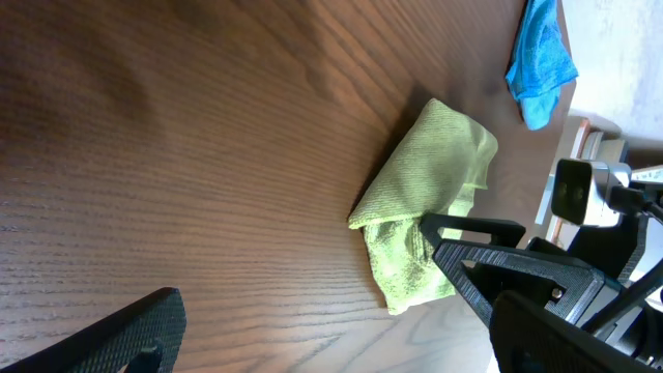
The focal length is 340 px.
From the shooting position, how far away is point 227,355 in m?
0.210

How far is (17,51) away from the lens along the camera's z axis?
0.110 meters

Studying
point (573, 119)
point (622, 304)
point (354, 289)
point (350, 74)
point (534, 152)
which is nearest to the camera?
point (622, 304)

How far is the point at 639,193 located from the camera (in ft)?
0.630

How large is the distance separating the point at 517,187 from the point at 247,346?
610 mm

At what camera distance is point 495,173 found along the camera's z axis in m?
0.524

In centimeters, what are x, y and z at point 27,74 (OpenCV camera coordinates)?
(-10.4, -3.8, 11.3)

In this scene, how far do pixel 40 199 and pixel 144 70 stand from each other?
6.3 centimetres

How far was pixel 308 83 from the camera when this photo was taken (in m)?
0.205

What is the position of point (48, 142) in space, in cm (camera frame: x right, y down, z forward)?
(-10.4, -1.6, 12.1)

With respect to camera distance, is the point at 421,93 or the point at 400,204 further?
the point at 421,93

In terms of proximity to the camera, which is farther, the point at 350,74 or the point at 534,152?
the point at 534,152

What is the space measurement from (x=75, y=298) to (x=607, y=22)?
2.977ft

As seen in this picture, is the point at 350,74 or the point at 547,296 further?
the point at 350,74

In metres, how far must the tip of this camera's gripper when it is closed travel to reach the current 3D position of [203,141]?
0.109

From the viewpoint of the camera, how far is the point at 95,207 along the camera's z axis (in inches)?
5.41

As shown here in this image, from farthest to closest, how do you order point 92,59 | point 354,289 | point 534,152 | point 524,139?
point 534,152 → point 524,139 → point 354,289 → point 92,59

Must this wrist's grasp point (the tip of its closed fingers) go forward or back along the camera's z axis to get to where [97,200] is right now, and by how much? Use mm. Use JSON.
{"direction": "forward", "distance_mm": 42}

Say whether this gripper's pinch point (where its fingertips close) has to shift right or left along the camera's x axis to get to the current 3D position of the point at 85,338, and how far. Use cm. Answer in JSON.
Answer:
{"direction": "left", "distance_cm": 4.7}

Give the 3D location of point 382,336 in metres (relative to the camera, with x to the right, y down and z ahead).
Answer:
(0.053, 0.163, 0.368)

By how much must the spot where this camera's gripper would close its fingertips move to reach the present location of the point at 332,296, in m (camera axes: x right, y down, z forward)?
(-0.001, 0.057, 0.184)

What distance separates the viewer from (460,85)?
36.0cm

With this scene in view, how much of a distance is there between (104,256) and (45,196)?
0.034 m

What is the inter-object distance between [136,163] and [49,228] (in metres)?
0.039

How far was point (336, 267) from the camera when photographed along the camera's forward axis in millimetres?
273

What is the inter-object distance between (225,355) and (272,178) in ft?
0.376

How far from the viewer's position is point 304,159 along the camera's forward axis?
0.713 ft
